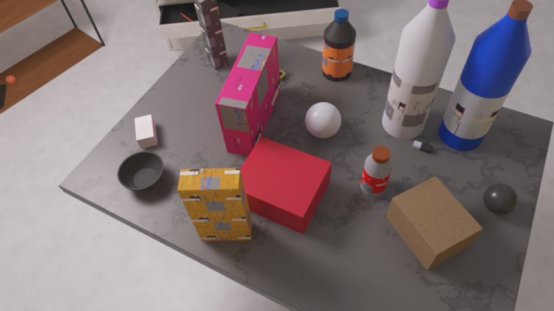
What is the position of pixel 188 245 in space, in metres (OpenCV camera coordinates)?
(-0.162, 0.164, 0.774)

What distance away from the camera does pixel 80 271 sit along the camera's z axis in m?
1.412

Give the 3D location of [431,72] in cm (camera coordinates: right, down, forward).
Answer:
(26.7, -14.4, 73.4)

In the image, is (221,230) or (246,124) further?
(246,124)

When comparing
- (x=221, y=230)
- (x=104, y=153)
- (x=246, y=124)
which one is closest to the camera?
(x=221, y=230)

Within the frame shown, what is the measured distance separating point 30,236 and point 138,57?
0.944 metres

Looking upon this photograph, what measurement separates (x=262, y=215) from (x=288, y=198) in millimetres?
80

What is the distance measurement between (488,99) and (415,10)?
5.084 feet

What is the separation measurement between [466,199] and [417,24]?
0.339m

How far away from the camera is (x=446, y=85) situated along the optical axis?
71.31 inches

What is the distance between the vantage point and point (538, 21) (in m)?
2.020

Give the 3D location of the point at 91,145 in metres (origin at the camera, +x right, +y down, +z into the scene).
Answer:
(-0.754, -0.041, 1.724)

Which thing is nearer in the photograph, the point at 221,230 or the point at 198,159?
the point at 221,230

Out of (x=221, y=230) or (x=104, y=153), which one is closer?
(x=221, y=230)

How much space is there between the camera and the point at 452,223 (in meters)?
0.695

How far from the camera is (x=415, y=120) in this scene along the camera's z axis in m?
0.839

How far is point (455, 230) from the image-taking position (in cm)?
68.8

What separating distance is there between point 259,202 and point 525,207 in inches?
19.31

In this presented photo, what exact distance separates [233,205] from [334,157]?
11.27 inches

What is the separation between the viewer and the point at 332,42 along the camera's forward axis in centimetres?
90.4

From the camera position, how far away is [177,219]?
2.642 ft

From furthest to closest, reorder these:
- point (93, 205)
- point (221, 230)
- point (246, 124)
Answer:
point (93, 205) → point (246, 124) → point (221, 230)

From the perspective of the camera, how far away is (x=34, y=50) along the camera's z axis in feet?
6.868
